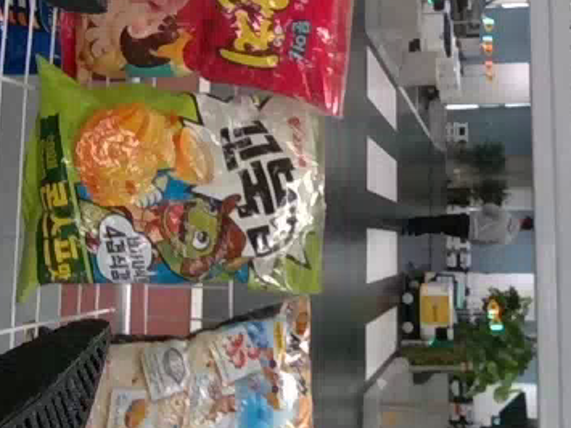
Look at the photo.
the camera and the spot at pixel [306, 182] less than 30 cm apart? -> No
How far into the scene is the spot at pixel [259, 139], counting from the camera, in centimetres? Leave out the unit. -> 49.6
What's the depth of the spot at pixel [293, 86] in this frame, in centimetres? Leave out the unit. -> 48.5
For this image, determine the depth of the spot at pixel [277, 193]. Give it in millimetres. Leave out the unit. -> 498
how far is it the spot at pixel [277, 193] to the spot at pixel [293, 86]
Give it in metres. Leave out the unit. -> 0.085
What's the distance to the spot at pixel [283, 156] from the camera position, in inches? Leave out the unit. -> 19.8
